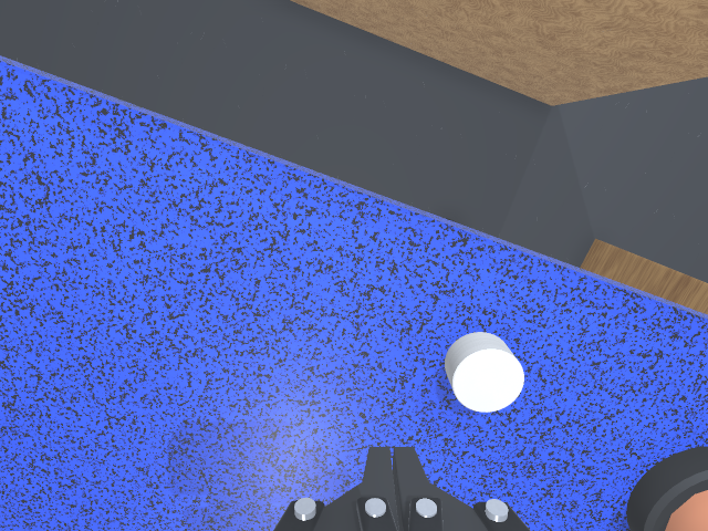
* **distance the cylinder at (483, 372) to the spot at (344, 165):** 85.8 centimetres.
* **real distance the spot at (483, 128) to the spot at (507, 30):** 36.6 centimetres.
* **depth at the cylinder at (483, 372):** 22.6 centimetres.
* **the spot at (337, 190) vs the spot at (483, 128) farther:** The spot at (483, 128).
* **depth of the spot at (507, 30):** 64.4 centimetres.
